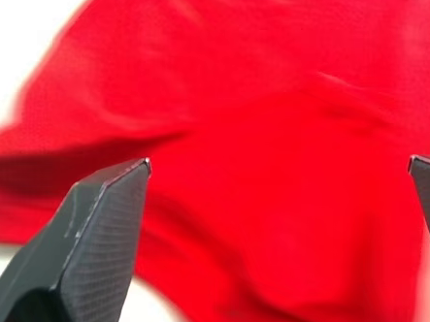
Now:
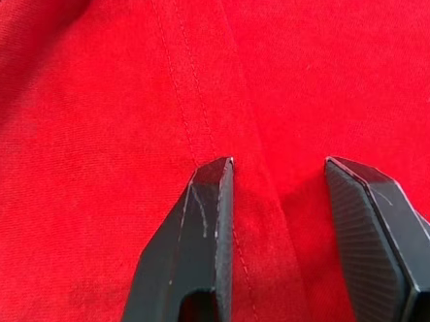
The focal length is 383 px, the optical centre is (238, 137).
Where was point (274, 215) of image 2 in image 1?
[253, 102]
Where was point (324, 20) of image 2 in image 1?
[295, 31]
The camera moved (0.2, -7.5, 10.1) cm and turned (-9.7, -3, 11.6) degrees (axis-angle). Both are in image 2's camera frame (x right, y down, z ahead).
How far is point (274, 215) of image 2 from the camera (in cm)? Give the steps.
In image 1: (253, 102)
Lens distortion: small
Without the rotation = (253, 102) rotated by (9.7, 3, -11.6) degrees = (260, 31)
Shift in y = 31 - 215 = -184 px
Pixels from centre = 31 - 137 = -106 px
Depth = (focal length * move down - pixels from centre * move ahead) / shift = (383 * (-7.5) - (-106) * 10.1) / (-184) = (-2872.5 - (-1070.6)) / (-184) = -1801.9 / (-184) = 9.8 cm
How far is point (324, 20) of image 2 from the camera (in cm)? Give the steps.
In image 1: (295, 31)
Lens distortion: small
Without the rotation = (295, 31) rotated by (9.7, 3, -11.6) degrees = (289, -56)
Shift in y = -56 - 20 = -76 px
Pixels from centre = -56 - 137 = -193 px
Depth = (focal length * move down - pixels from centre * move ahead) / shift = (383 * (-7.5) - (-193) * 10.1) / (-76) = (-2872.5 - (-1949.3)) / (-76) = -923.2 / (-76) = 12.1 cm
